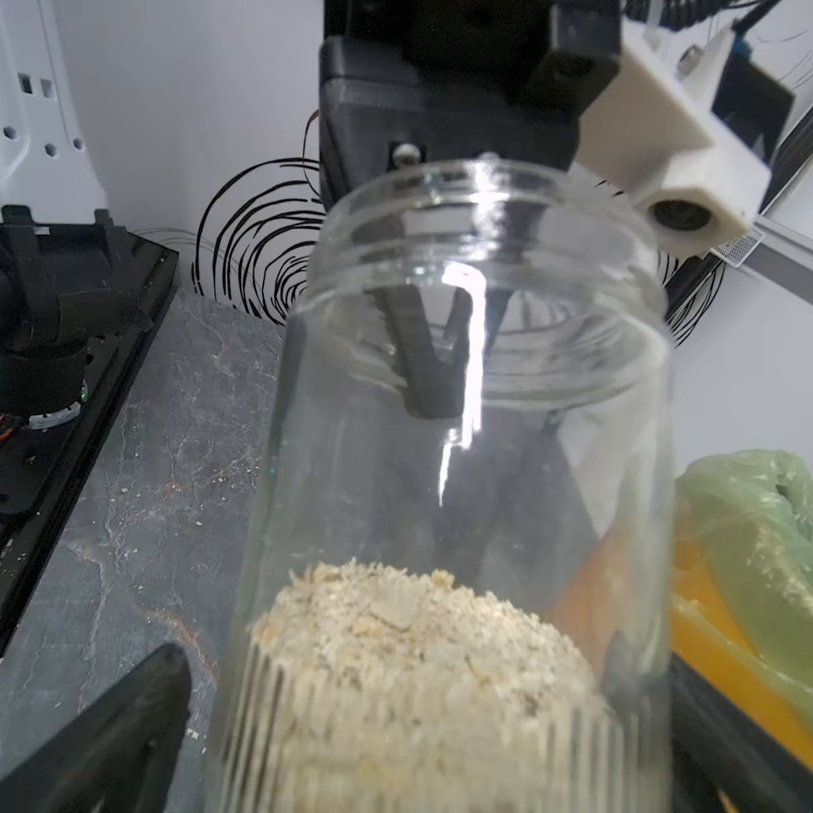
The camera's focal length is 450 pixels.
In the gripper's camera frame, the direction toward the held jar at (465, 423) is up.
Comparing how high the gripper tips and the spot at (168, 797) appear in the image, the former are higher.
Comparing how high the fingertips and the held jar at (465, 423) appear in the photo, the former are lower.
